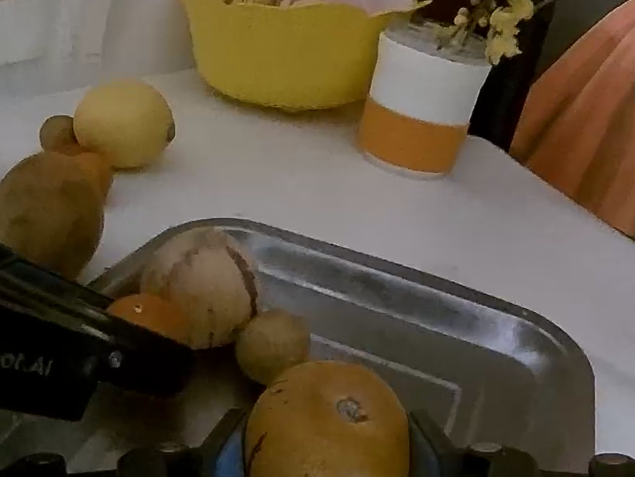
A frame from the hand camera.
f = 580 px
In physical terms, which is narrower: the yellow-brown round fruit at <327, 433> or the orange-and-white cup at <422, 98>? The yellow-brown round fruit
As the frame is displayed, does the yellow-green round fruit at <125, 122> sit down or up from the metal tray at <495, 374>? Up
Tell me whether the yellow-brown round fruit at <327, 433> is left or right of the larger yellow-brown fruit at <43, 209> in the image. Right
